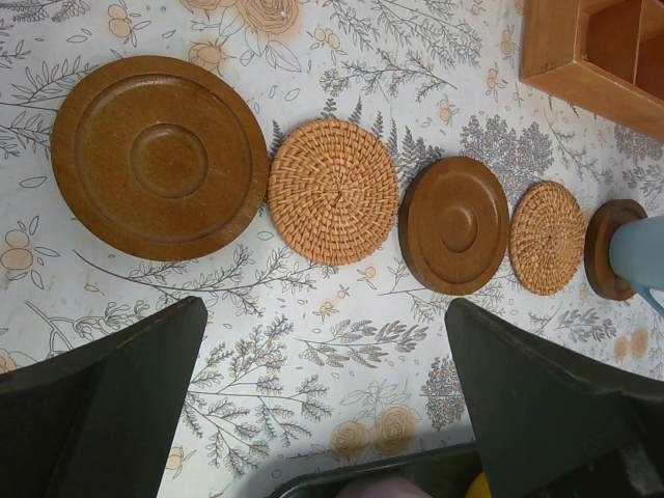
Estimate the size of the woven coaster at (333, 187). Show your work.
Physical size ≈ 9.6 cm
Edge pixels: (333, 119), (333, 265)
Size in pixels = 265 - 119 = 146 px
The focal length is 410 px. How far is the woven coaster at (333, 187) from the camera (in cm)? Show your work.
Distance from the camera = focal length × physical size / size in pixels = 410 × 9.6 / 146 = 27.0 cm
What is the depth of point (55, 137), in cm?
19.2
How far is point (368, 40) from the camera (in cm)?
28.1
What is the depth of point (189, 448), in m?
0.240
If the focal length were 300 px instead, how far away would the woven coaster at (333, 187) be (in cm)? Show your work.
Distance from the camera = focal length × physical size / size in pixels = 300 × 9.6 / 146 = 19.7 cm
